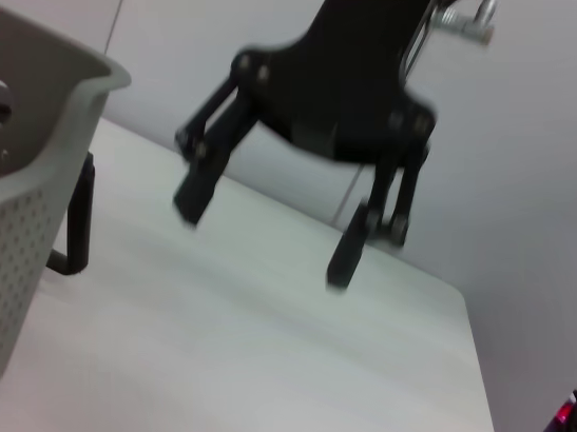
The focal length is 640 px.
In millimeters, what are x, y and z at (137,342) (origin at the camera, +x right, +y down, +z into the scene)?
(-107, 90, 450)

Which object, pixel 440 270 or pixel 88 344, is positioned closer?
pixel 88 344

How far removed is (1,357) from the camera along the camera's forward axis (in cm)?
33.1

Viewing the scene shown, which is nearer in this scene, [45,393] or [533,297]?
[45,393]

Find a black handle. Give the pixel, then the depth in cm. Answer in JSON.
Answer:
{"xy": [74, 220], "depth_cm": 43.5}

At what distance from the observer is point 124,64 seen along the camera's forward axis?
88.1 centimetres

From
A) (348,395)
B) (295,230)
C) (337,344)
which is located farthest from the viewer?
(295,230)

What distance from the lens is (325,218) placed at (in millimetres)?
887

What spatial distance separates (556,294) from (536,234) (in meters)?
0.085

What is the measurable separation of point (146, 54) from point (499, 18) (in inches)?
17.69

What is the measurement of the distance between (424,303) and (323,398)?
12.10 inches

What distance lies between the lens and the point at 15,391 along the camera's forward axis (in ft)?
1.180

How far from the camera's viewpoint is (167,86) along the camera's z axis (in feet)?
2.878

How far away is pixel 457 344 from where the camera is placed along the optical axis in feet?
2.284

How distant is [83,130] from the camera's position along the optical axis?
284 millimetres

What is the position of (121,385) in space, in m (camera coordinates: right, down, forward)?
(-0.105, 0.107, 0.403)

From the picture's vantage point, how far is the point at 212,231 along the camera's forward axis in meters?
0.688

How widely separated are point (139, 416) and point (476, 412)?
0.324m
